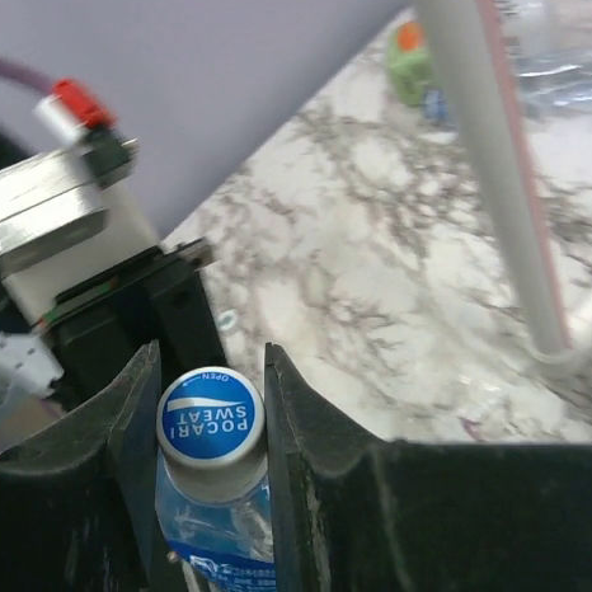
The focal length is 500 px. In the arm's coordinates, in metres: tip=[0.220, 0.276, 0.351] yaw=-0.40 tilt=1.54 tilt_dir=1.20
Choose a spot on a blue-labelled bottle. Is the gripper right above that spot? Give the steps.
Blue-labelled bottle: at (214, 515)
Going straight down, the gripper lands at: (479, 543)
Error right in the image: about -0.016 m
Error up in the image: about -0.038 m (measured parallel to the ground, though from here the point appears above the landing spot)
Image right, in the arm's axes = (cos(yaw), sin(yaw)) = (cos(-0.40), sin(-0.40)) = (0.921, -0.389)
Image up, in the arm's axes = (-sin(yaw), cos(yaw)) = (0.389, 0.921)
Move = error right * image right + error up * image up = -0.016 * (0.921, -0.389) + (-0.038) * (0.389, 0.921) = (-0.030, -0.029) m
Goal = tip + move = (0.220, 0.276) + (-0.030, -0.029) = (0.190, 0.247) m
Distance to move = sqrt((-0.030)^2 + (-0.029)^2) = 0.042 m
Lined up (within 0.02 m)? 0.042 >= 0.02, so no
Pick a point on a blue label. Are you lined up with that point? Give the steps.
Blue label: at (207, 414)
Going straight down, the gripper lands at: (479, 543)
Error right in the image: about 0.008 m (measured parallel to the ground, though from here the point appears left of the landing spot)
Error up in the image: about -0.027 m (measured parallel to the ground, though from here the point appears above the landing spot)
Image right, in the arm's axes = (cos(yaw), sin(yaw)) = (cos(-0.40), sin(-0.40)) = (0.921, -0.389)
Image up, in the arm's axes = (-sin(yaw), cos(yaw)) = (0.389, 0.921)
Move = error right * image right + error up * image up = 0.008 * (0.921, -0.389) + (-0.027) * (0.389, 0.921) = (-0.003, -0.028) m
Goal = tip + move = (0.220, 0.276) + (-0.003, -0.028) = (0.217, 0.248) m
Distance to move = sqrt((-0.003)^2 + (-0.028)^2) = 0.028 m
Lined up (within 0.02 m)? 0.028 >= 0.02, so no
